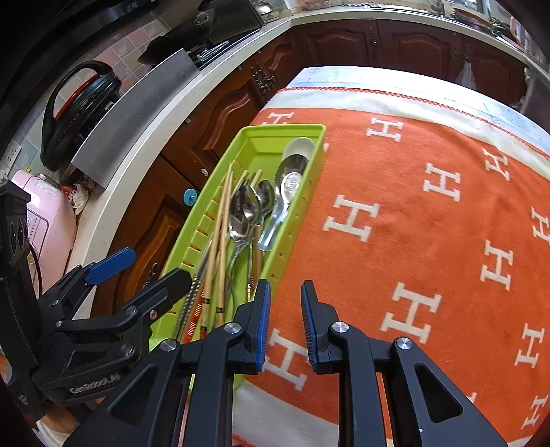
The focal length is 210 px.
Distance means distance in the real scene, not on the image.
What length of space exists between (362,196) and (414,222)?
0.062 metres

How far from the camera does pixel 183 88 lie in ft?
1.144

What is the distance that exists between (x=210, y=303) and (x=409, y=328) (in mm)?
199

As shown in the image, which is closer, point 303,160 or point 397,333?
point 397,333

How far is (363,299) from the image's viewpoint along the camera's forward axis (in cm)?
17.1

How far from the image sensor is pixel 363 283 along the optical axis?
177mm

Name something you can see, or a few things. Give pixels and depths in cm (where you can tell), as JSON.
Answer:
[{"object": "tray", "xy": [310, 133], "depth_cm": 22.7}, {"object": "black pot", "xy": [82, 102]}]

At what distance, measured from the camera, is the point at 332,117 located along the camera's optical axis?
11.00 inches

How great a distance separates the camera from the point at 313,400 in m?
0.145

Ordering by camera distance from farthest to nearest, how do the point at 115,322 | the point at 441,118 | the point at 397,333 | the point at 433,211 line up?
the point at 441,118 > the point at 433,211 > the point at 397,333 > the point at 115,322

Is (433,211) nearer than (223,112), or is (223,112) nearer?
(433,211)

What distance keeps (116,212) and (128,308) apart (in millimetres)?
259

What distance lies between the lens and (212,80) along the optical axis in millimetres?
350

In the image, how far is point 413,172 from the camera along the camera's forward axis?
20.2 cm

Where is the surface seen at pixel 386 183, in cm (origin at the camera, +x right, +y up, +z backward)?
(11.2, 5.7, -20.8)

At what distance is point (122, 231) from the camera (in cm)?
28.4

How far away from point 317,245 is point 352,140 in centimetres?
15.3

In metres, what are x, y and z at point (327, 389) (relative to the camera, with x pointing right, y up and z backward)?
(0.038, -0.133, -0.147)
